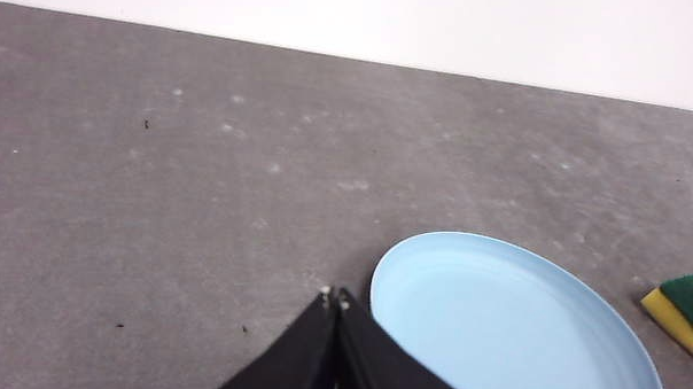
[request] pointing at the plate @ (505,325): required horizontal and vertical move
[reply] I'd say 12.7 centimetres right and 15.2 centimetres down.
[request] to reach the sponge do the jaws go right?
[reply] yes
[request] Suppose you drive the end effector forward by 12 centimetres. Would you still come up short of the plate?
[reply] yes
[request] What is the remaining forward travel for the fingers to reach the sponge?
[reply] Roughly 25.9 centimetres ahead of the tips.
